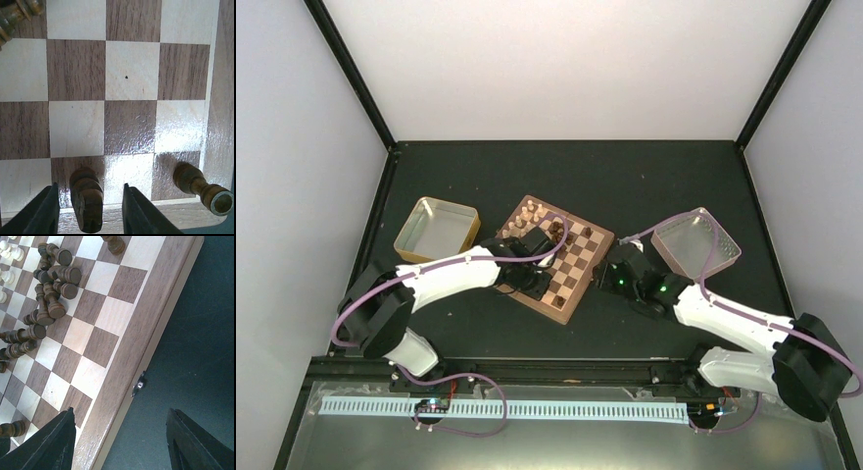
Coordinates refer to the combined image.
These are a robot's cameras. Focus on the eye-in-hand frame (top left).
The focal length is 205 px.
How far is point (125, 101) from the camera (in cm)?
11.1
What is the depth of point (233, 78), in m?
0.118
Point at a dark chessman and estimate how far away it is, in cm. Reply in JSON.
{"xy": [86, 198], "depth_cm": 9.4}
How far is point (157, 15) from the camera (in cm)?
10.6
